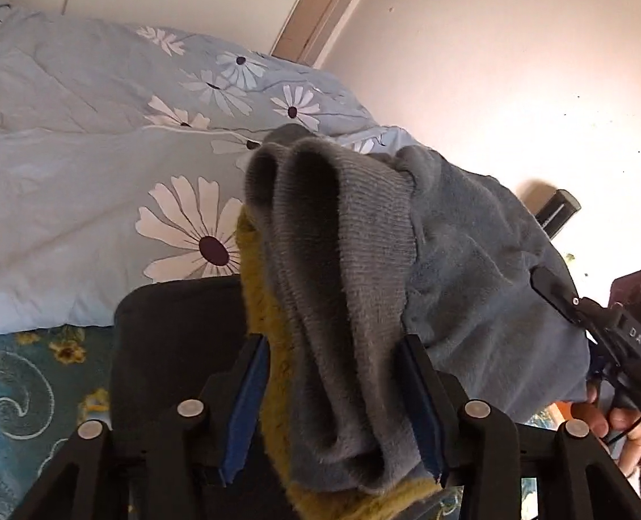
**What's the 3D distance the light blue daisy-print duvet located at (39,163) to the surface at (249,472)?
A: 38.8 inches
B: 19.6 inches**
B: 19.6 inches

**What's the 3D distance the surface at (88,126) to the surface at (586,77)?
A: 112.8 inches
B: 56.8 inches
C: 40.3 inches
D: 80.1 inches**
D: 80.1 inches

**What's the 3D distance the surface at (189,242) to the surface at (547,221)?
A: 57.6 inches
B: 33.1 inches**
A: 57.6 inches

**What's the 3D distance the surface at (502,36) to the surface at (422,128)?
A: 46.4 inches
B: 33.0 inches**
B: 33.0 inches

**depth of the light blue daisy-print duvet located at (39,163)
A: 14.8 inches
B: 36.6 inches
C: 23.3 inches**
A: 14.8 inches

